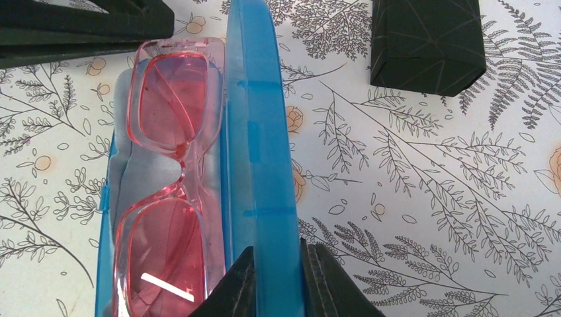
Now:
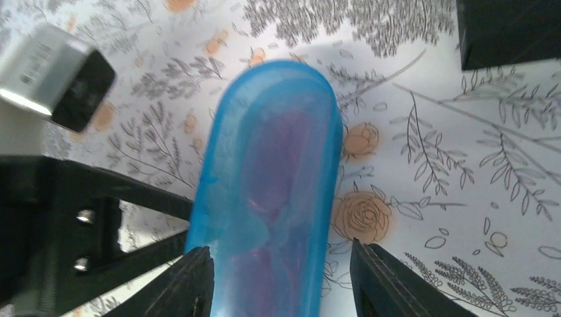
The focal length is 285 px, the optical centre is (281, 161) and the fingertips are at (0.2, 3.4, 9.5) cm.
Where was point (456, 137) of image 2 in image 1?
[360, 131]
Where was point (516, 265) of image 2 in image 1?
[388, 228]
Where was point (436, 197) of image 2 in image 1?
[341, 174]
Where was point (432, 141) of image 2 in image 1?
[343, 131]
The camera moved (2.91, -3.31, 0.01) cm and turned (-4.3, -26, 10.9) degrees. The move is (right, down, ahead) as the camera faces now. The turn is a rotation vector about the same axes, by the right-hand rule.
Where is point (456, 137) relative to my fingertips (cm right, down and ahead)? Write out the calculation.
In image 1: (360, 131)
Lens distortion: small
Without the rotation = (360, 131) rotated by (4.3, 26, -10.9) degrees = (522, 64)
Shift in y = 64 − 137 = -73 px
Pixels from centre = 64 − 161 = -97 px
Depth = (focal length × move down − pixels from centre × move ahead) / shift = (285 × (-3.31) − (-97) × 0.01) / (-73) = (-943.35 − (-0.97)) / (-73) = -942.38 / (-73) = 12.9 cm
Right of the camera = (x − centre x) × depth / focal length = (456 − 281) × 12.9 / 285 = 7.9 cm
Down from the camera = (y − centre y) × depth / focal length = (137 − 161) × 12.9 / 285 = -1.1 cm
Offset = (right, down, depth) − fingertips = (7.9, -1.1, 12.9) − (0.2, 3.4, 9.5) = (7.7, -4.5, 3.4) cm
Between the fingers? no
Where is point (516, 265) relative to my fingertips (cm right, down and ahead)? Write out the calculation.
In image 1: (388, 228)
Lens distortion: small
Without the rotation = (388, 228) rotated by (4.3, 26, -10.9) degrees = (593, 182)
Shift in y = 182 − 265 = -83 px
Pixels from centre = 182 − 161 = 21 px
Depth = (focal length × move down − pixels from centre × move ahead) / shift = (285 × (-3.31) − 21 × 0.01) / (-83) = (-943.35 − 0.21) / (-83) = -943.56 / (-83) = 11.4 cm
Right of the camera ≈ 9.5 cm
Down from the camera ≈ 4.3 cm
Offset = (right, down, depth) − fingertips = (9.5, 4.3, 11.4) − (0.2, 3.4, 9.5) = (9.3, 0.9, 1.9) cm
Between the fingers? no
